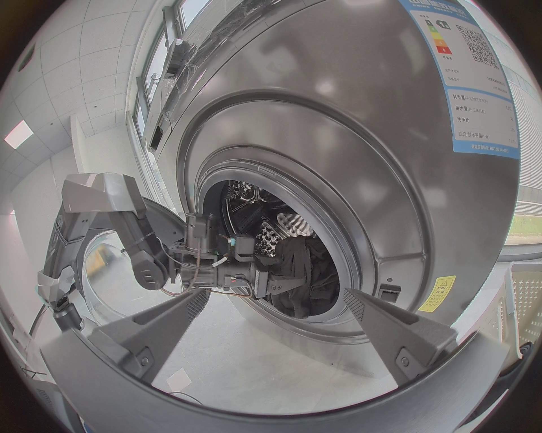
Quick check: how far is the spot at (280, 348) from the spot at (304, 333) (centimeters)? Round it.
27 cm
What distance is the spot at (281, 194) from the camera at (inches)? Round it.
5 in
